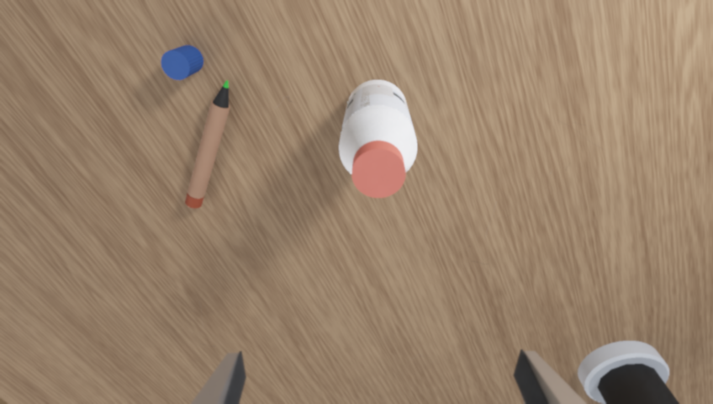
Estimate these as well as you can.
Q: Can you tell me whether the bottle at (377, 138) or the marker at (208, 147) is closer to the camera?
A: The bottle
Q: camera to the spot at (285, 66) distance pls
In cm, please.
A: 31.0 cm
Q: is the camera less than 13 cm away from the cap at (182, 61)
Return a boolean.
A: False
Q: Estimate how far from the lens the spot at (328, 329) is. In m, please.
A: 0.451 m
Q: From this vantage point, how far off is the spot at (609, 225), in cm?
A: 37.1 cm
